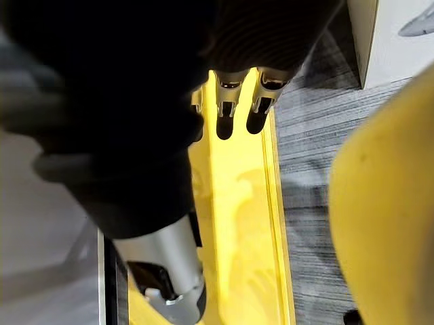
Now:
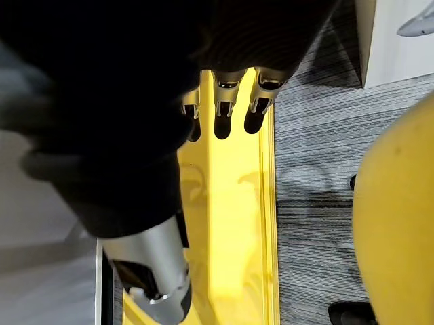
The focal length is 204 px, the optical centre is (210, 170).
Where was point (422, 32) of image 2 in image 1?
[424, 31]
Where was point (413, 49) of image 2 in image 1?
[413, 48]
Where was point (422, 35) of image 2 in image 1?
[423, 35]
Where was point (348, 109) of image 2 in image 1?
[348, 111]
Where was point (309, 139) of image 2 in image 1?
[311, 144]
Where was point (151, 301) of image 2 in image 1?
on the gripper
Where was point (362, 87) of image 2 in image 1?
[361, 88]
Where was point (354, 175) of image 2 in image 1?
hidden
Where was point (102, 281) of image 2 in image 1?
[106, 300]
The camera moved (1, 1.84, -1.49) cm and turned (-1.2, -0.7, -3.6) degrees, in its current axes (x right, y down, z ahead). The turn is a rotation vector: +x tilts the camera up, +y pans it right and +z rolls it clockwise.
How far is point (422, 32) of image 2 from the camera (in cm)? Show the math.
Match in image 1: (424, 31)
Lens distortion: too large to triangulate
Estimated depth ≈ 29.2 cm
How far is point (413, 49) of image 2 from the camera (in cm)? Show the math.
Match in image 1: (413, 48)
Lens distortion: too large to triangulate
Estimated depth ≈ 33.2 cm
